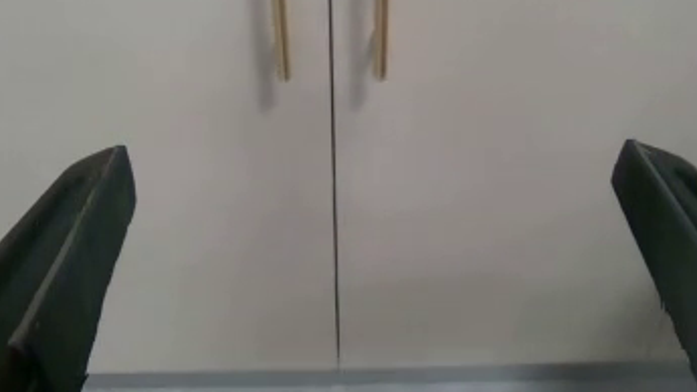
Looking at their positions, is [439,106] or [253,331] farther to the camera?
[253,331]

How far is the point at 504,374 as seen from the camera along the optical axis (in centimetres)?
97.0

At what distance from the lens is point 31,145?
0.624m

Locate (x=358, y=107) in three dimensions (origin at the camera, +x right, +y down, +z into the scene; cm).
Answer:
(0.8, -8.1, 61.3)

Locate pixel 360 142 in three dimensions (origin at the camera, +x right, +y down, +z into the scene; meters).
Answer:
(0.011, -0.051, 0.639)

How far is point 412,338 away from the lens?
84.3 cm

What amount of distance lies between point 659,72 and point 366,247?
1.105ft

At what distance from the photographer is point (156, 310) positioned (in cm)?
78.4

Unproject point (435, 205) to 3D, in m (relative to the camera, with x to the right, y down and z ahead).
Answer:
(0.090, 0.010, 0.696)

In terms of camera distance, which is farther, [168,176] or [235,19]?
[168,176]

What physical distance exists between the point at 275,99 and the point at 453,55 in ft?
0.537

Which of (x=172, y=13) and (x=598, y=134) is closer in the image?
(x=172, y=13)

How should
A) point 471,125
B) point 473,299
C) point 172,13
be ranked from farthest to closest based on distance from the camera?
1. point 473,299
2. point 471,125
3. point 172,13

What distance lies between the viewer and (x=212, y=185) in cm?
66.5

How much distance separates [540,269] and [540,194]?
11.6cm

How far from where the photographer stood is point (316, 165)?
653 millimetres

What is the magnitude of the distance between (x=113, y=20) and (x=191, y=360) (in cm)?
46.7

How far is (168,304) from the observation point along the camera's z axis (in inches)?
30.59

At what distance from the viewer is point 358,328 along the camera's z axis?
82.3cm

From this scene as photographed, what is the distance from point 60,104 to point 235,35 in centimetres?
17.9

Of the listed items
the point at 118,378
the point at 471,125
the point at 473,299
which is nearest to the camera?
the point at 471,125

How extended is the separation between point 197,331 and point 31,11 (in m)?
0.431

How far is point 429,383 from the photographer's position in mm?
972
